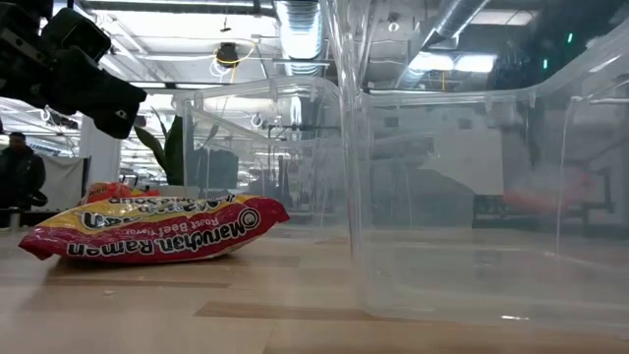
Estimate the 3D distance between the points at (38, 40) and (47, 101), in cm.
6.4
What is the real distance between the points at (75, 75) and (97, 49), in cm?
7.4
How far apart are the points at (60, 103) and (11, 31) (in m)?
0.09
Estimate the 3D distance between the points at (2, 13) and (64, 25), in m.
0.09
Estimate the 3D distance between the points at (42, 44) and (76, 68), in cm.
4.8
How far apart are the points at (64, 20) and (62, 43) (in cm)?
2.7
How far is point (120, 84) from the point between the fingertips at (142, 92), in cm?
2.2
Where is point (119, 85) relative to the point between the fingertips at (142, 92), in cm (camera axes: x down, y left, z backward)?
-0.7, 2.0, 0.7
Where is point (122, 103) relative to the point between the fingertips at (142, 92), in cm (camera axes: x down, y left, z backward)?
1.1, 2.4, -0.4
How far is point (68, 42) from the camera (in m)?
0.36
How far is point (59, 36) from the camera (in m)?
0.35
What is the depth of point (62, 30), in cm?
35.0
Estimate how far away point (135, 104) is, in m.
0.45
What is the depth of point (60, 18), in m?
0.36
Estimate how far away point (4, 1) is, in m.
0.27
